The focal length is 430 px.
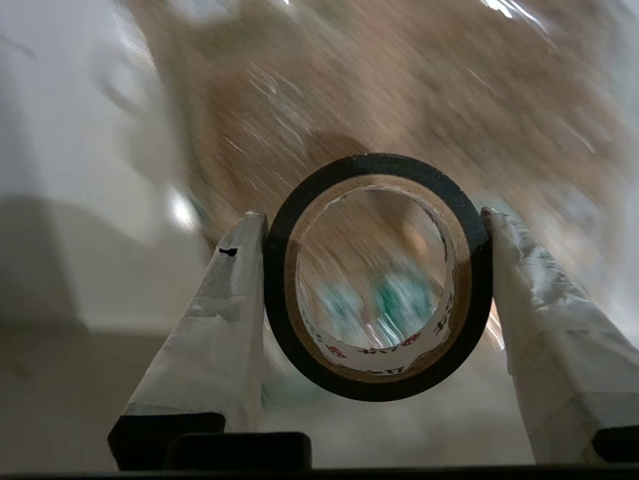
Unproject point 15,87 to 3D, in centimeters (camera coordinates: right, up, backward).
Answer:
(-16.9, 8.5, -24.7)

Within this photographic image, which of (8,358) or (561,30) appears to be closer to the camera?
(561,30)

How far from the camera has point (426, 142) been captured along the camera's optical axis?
0.629ft

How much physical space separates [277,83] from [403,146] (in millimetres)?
62

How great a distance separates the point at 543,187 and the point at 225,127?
151mm

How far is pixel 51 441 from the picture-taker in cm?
22.6

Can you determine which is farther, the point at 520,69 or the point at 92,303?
the point at 92,303

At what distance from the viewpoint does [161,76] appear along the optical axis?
23.4 cm

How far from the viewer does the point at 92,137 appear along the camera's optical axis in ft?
0.836

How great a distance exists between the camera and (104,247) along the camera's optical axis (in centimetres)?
28.5

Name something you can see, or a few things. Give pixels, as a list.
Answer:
- black tape roll (277,279)

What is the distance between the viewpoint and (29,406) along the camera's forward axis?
9.71 inches

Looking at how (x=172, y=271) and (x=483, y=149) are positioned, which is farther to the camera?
(x=172, y=271)

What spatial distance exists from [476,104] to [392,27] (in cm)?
4.7

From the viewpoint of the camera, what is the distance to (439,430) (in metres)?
0.218

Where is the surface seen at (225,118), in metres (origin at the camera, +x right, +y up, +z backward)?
(-0.044, 0.057, -0.207)

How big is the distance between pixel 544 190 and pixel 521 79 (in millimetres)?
53

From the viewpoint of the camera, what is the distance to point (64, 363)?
0.279 meters
